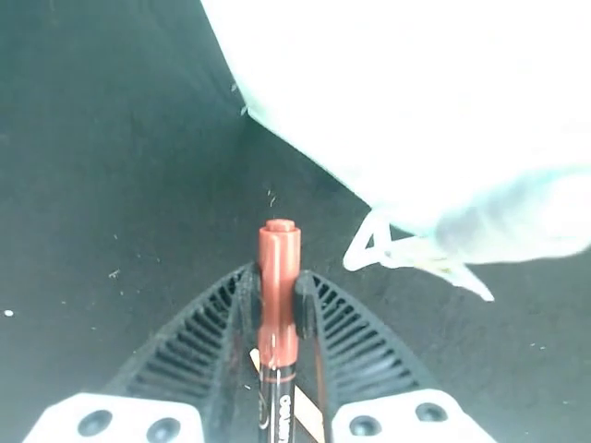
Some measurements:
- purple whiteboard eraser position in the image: not in frame
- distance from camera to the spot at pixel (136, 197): 24.7cm
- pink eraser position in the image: pink eraser not found
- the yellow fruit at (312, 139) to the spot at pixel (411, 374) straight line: yellow fruit not visible
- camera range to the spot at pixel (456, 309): 25.9cm
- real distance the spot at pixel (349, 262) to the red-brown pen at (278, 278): 12.8cm
